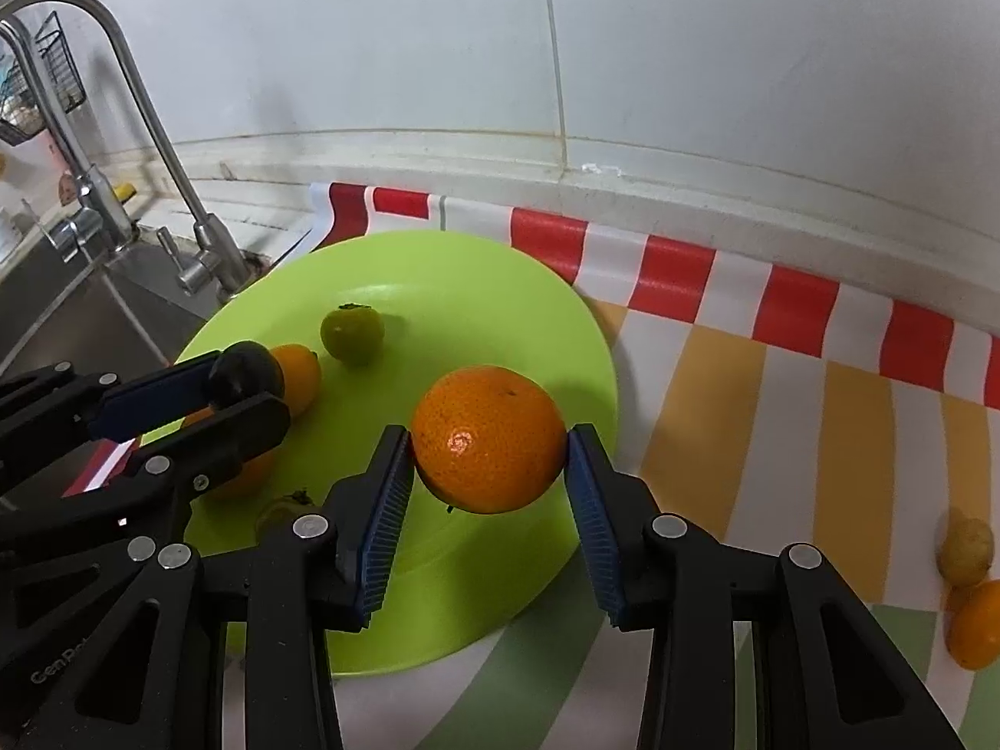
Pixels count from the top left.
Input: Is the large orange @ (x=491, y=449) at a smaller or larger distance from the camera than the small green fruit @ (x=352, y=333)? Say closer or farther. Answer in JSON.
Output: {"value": "closer"}
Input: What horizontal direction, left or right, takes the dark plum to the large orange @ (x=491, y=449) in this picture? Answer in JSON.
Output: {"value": "right"}
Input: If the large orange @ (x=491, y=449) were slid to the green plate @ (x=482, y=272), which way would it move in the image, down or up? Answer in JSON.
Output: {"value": "up"}
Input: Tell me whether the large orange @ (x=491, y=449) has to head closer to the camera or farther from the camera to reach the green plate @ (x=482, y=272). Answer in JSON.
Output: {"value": "farther"}
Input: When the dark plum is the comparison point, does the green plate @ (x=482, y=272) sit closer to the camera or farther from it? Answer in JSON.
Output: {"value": "farther"}
